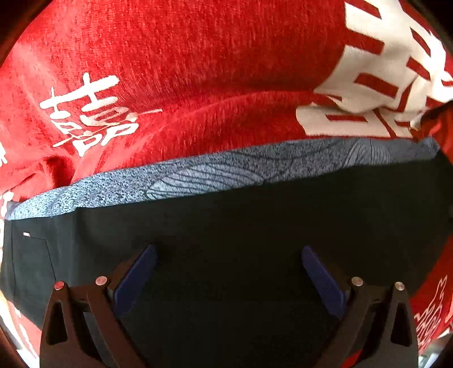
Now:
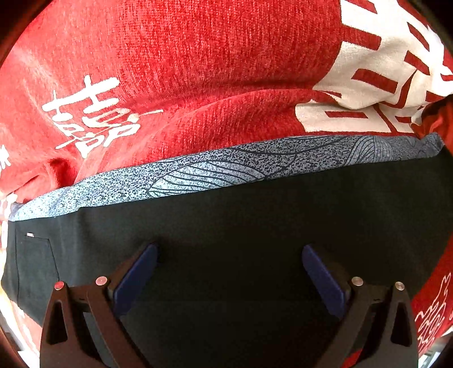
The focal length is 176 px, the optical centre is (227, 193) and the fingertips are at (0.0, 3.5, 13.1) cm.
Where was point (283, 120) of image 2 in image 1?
[284, 123]
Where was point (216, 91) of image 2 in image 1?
[217, 92]
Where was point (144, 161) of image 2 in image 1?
[143, 162]
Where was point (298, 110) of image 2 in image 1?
[299, 113]
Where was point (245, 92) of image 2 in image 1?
[247, 93]
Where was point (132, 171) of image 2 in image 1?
[130, 172]
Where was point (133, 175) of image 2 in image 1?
[131, 176]
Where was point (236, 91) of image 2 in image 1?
[237, 92]
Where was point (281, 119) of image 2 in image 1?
[282, 122]
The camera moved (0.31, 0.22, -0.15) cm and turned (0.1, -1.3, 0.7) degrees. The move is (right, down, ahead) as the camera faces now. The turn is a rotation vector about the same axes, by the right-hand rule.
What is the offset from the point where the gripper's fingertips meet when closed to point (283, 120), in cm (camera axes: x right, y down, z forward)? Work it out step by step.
Match in image 1: (284, 123)
Lens distortion: too large to triangulate
Depth ≈ 14.0 cm
Right of the camera ≈ 4.9 cm
Down from the camera ≈ -6.4 cm
From the fingertips = (right, down, depth) - fingertips = (4.9, -6.4, 14.0) - (0.0, 3.5, 13.1) = (4.9, -9.9, 0.9) cm
Would closing now pinch that exact spot? no
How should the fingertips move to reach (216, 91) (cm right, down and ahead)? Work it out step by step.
Match in image 1: (217, 92)
Lens distortion: too large to triangulate
Depth ≈ 14.1 cm
Right of the camera ≈ -1.1 cm
Down from the camera ≈ -9.2 cm
From the fingertips = (right, down, depth) - fingertips = (-1.1, -9.2, 14.1) - (0.0, 3.5, 13.1) = (-1.1, -12.7, 1.0) cm
Would closing now pinch that exact spot? no
